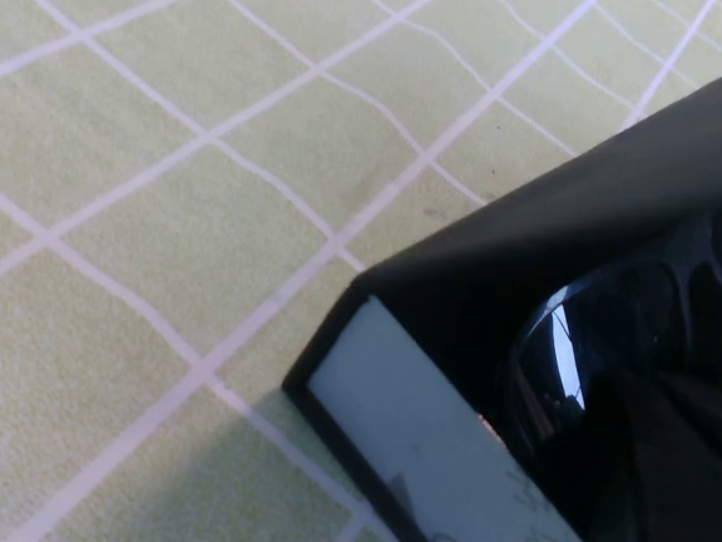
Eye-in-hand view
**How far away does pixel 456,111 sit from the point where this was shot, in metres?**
0.221 m

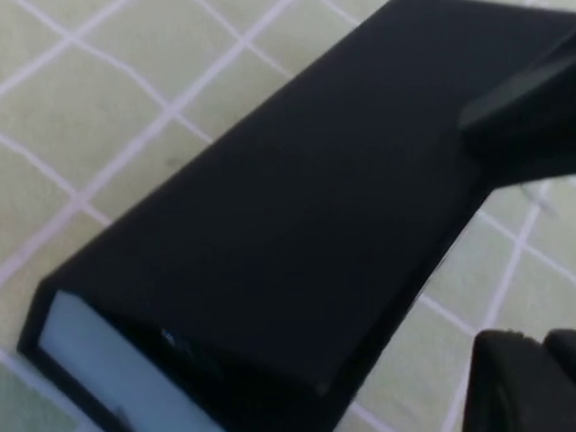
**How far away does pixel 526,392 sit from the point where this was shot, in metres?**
0.090 m

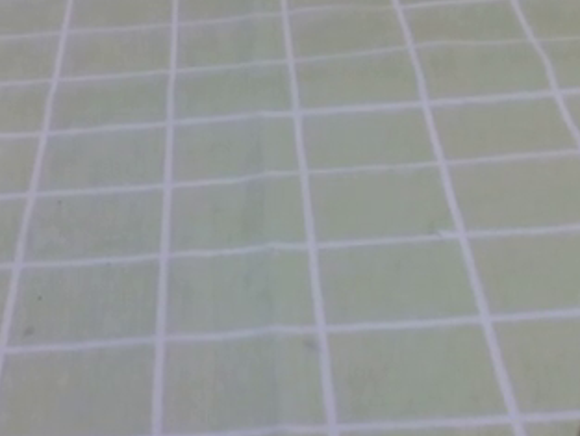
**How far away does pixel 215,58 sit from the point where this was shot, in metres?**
0.468 m

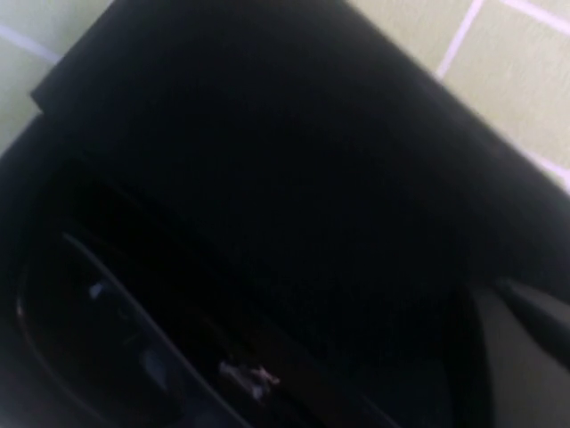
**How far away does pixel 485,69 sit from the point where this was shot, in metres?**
0.168 m

